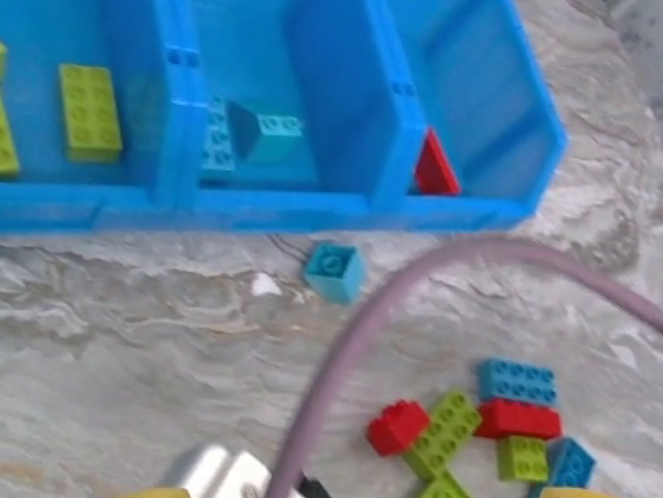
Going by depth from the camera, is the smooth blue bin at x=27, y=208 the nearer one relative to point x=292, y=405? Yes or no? Yes
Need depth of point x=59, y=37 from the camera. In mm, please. 477
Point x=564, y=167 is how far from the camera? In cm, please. 69.3
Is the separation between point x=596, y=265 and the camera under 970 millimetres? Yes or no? Yes
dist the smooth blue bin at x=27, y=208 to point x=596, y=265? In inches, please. 20.3
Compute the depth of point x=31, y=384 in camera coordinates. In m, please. 0.375
